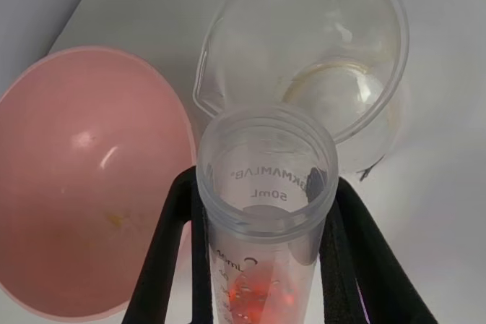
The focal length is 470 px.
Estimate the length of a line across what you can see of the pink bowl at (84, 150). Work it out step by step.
Actual size ≈ 14.9 cm
Edge pixels: (15, 299), (131, 55)
Size in the image = sqrt((131 - 15)^2 + (299 - 55)^2) = 270 px
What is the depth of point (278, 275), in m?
0.114
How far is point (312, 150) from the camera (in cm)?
11.2
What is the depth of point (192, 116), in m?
0.316
